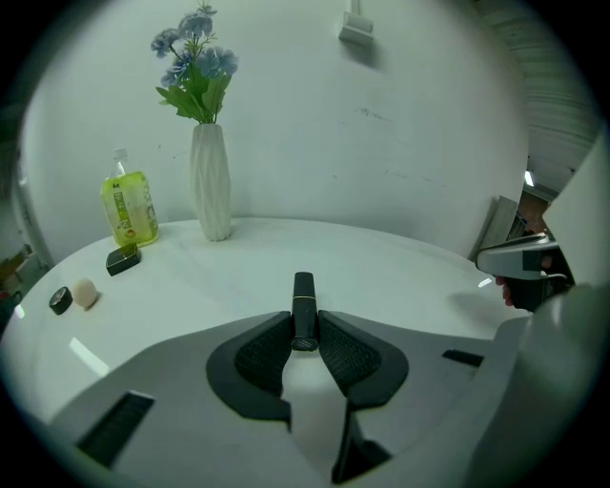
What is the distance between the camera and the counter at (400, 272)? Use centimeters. 22.9
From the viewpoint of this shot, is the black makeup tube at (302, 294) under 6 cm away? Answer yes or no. no
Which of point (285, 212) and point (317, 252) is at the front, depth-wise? point (317, 252)
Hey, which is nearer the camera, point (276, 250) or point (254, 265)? point (254, 265)
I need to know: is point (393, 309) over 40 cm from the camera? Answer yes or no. no
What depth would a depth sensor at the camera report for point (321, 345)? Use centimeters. 9.3
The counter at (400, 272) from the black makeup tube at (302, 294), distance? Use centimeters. 20.6
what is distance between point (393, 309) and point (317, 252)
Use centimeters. 15.6
